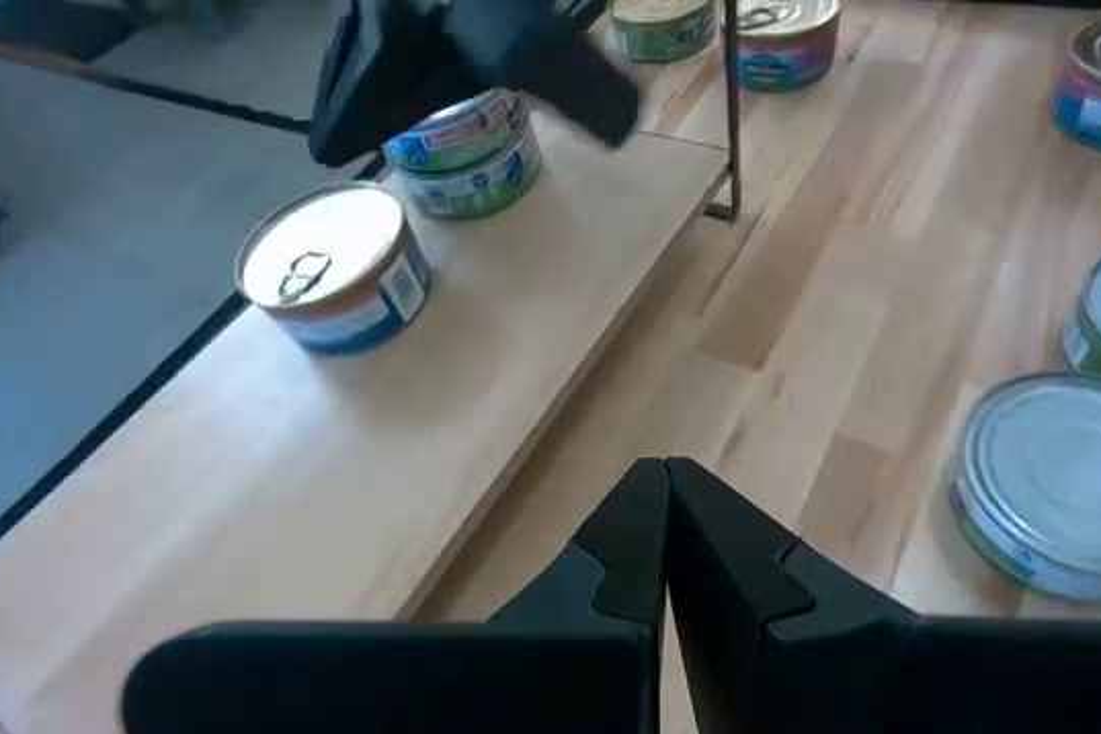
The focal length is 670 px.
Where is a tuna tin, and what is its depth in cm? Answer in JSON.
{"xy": [333, 273], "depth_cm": 30.7}
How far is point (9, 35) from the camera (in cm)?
326.3
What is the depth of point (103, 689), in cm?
25.3
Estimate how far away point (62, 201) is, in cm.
229.7
